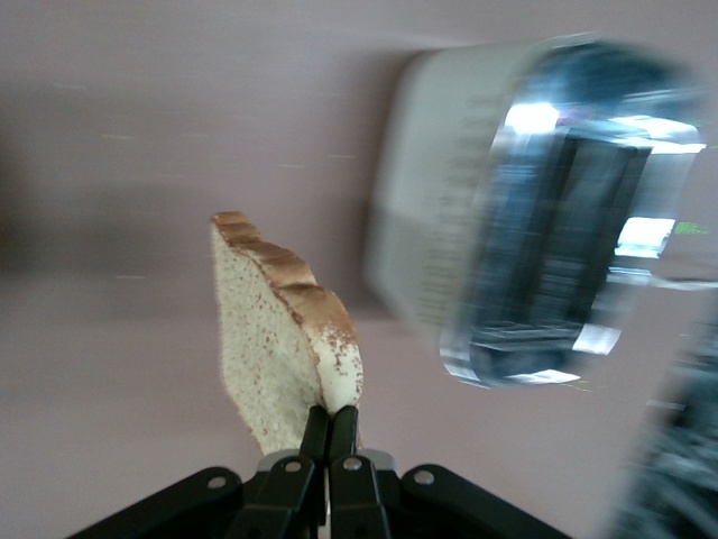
depth offset the spot at pixel (688,349) relative to the bread located at (282,343):
604 mm.
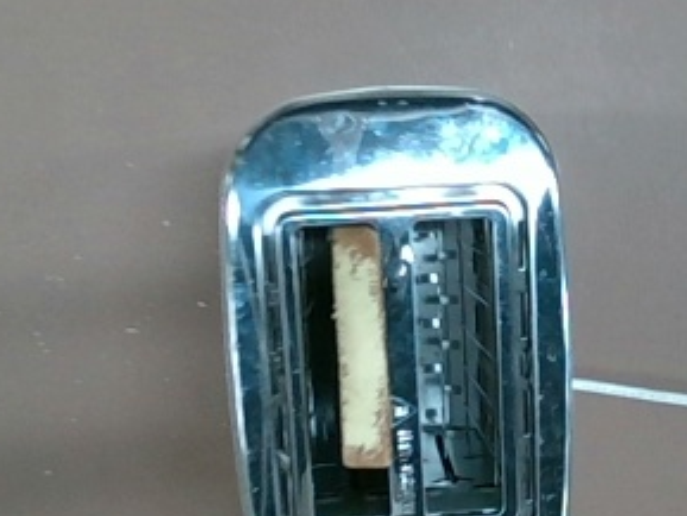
depth offset the spot at pixel (621,495) relative to the toaster located at (391,384):
185 mm.
